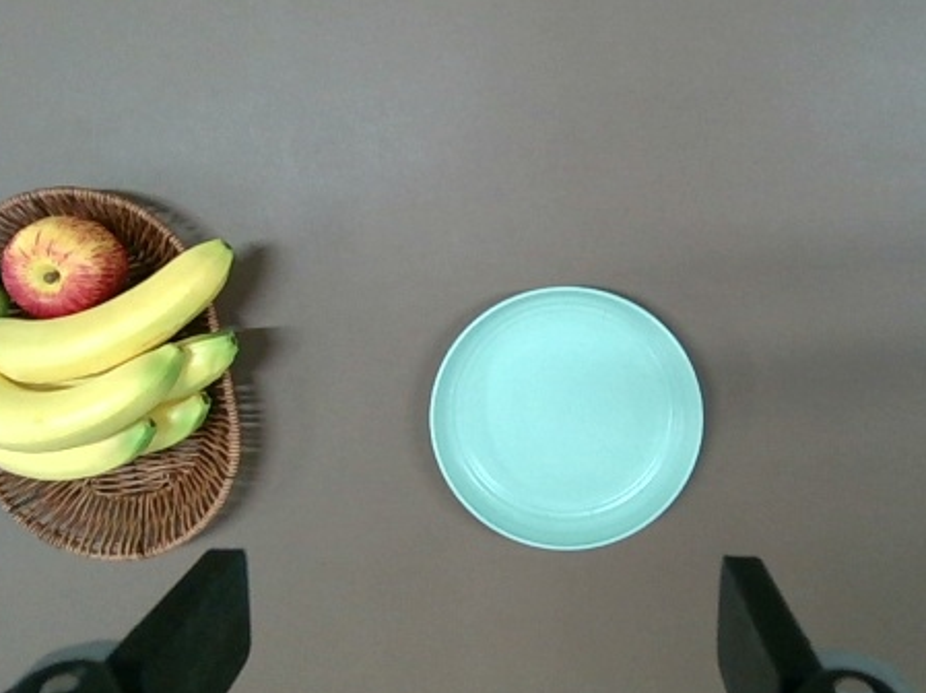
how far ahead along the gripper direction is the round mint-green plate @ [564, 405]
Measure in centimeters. Approx. 43.5 cm.
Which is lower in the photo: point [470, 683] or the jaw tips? Point [470, 683].
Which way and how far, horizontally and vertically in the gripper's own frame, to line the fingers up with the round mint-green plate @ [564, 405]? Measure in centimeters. 3.0 cm right; 5.5 cm down.
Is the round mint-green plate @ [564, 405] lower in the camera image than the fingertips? No.
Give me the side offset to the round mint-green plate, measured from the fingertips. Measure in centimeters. 3.0 cm right.
